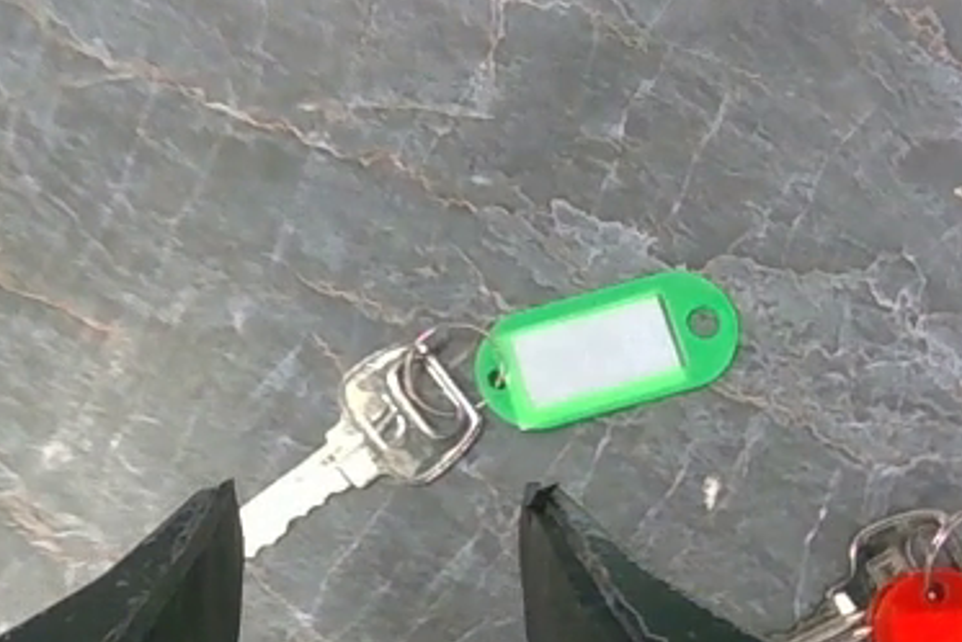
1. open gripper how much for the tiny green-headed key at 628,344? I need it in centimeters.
I'd say 2.2 cm.
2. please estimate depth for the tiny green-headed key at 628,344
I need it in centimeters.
Its depth is about 20.2 cm.
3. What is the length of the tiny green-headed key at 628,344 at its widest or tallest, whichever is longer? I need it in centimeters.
4.9 cm, roughly.
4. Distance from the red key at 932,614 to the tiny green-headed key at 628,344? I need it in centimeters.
Around 7.0 cm, point to point.
